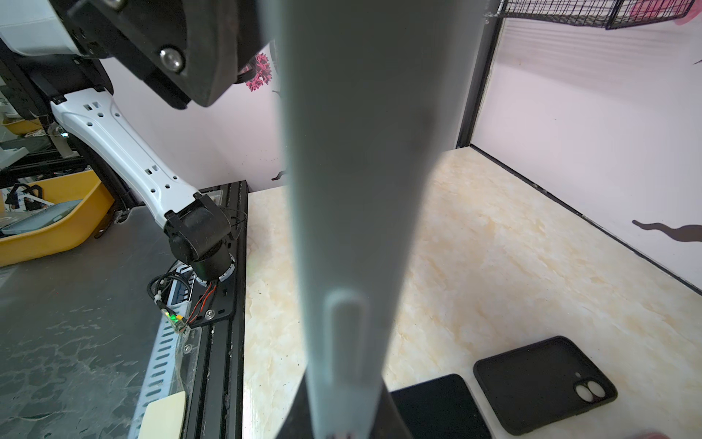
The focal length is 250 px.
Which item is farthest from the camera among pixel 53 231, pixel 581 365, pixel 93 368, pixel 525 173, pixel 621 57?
pixel 525 173

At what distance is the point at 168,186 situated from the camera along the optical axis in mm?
369

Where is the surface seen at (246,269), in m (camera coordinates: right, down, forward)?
(-0.183, 0.110, 0.477)

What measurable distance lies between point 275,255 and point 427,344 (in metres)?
0.311

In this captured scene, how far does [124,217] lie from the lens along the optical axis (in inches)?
24.32

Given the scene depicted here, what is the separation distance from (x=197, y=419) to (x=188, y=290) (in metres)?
0.438

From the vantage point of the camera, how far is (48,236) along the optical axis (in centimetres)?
49.5

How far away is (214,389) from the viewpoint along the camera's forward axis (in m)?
0.081

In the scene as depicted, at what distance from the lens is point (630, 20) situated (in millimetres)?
331

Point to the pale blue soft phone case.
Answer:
(353, 190)

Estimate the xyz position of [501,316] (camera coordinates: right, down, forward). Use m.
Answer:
(0.248, 0.156, 0.379)

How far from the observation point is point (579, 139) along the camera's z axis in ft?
1.780

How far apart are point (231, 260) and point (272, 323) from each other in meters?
0.150

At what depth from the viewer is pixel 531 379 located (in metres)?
0.313

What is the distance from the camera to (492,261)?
45.6 cm

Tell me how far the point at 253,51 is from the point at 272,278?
0.408 metres

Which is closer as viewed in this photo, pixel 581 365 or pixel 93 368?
pixel 581 365

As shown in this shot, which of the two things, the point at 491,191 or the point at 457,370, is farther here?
the point at 491,191
